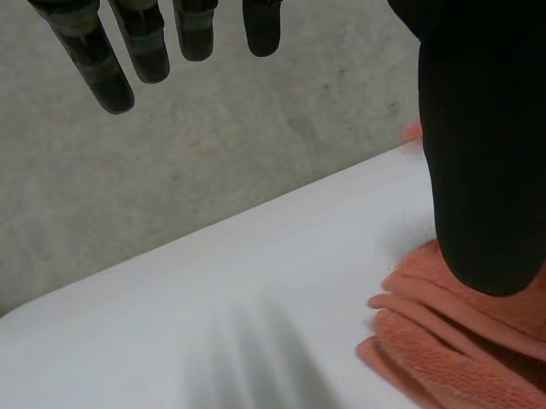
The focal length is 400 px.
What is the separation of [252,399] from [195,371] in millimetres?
70

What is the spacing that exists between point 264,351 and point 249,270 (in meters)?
0.17

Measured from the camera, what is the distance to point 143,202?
678mm

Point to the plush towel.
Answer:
(480, 367)

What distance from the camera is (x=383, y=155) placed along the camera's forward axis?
0.74 m

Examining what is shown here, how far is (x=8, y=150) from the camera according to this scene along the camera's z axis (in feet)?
2.02

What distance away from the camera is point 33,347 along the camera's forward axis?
0.48m

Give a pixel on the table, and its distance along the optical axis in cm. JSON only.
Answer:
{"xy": [205, 346], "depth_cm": 35.2}

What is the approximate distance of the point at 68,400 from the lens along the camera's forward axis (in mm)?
346

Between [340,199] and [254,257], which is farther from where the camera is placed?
[340,199]

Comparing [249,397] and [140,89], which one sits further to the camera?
[140,89]

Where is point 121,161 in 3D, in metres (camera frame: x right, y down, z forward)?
(-0.248, -0.071, 0.656)

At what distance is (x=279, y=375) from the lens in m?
0.28

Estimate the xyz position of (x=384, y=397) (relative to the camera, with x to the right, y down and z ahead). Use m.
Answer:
(0.066, 0.114, 0.233)

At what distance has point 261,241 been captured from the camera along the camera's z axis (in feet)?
1.80

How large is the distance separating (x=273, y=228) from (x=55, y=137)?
37.1 centimetres

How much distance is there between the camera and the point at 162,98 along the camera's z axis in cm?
65.1

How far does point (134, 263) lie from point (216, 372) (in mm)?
391

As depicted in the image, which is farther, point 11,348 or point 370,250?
point 11,348
